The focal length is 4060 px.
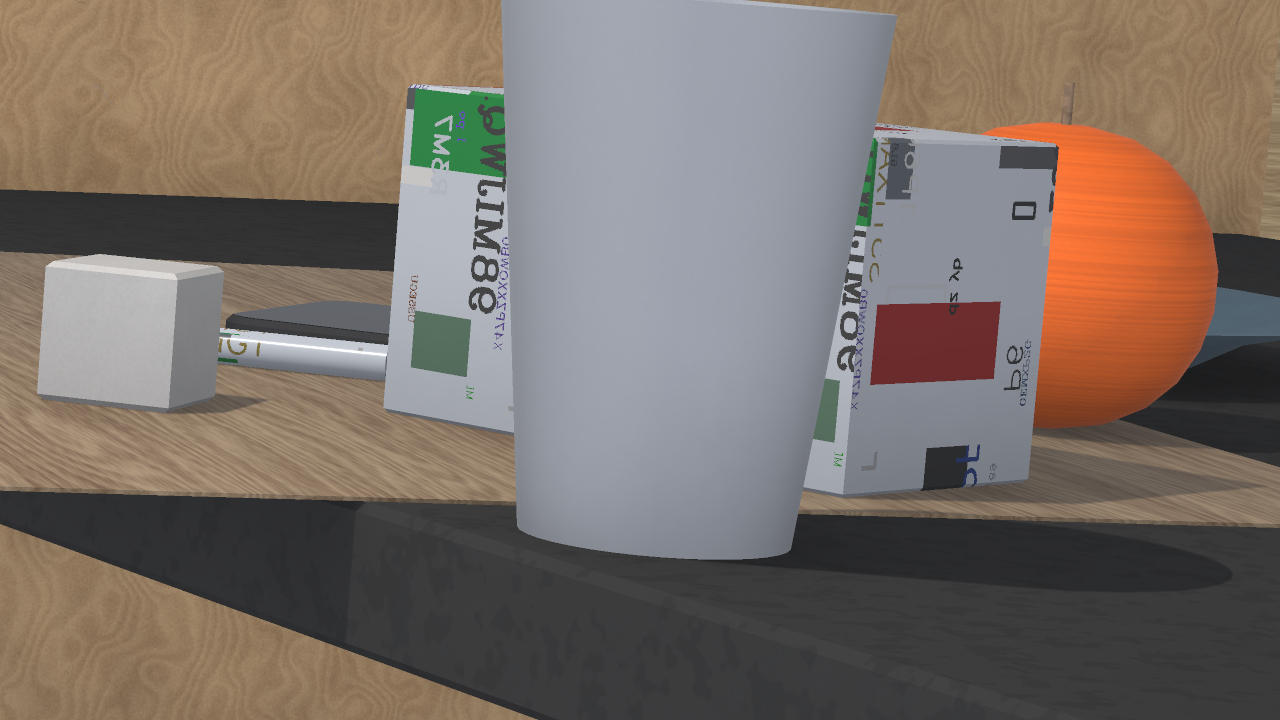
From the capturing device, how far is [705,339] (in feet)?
2.362

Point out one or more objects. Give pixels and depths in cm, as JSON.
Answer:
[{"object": "block", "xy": [130, 332], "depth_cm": 86.8}]

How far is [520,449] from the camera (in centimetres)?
74.3

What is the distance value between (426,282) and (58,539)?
0.325 feet

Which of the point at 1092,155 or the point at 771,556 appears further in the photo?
the point at 1092,155

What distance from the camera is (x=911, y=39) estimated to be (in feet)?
5.686

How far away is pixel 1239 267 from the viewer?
1630 mm

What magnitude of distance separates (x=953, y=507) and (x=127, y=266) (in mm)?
188

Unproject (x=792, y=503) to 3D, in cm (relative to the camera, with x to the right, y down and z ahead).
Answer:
(2.8, 2.6, 74.3)

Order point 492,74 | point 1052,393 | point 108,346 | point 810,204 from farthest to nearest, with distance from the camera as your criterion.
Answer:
point 492,74 → point 1052,393 → point 108,346 → point 810,204

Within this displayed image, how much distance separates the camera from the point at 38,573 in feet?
5.003

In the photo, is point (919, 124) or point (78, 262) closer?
point (78, 262)

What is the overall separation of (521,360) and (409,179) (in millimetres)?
165

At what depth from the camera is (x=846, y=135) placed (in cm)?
72.7

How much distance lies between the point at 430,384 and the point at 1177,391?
28.6 cm

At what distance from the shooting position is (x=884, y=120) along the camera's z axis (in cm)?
173.0

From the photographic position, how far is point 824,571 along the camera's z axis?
72.7 centimetres

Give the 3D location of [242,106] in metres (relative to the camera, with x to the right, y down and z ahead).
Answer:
(-0.152, -0.097, 1.549)
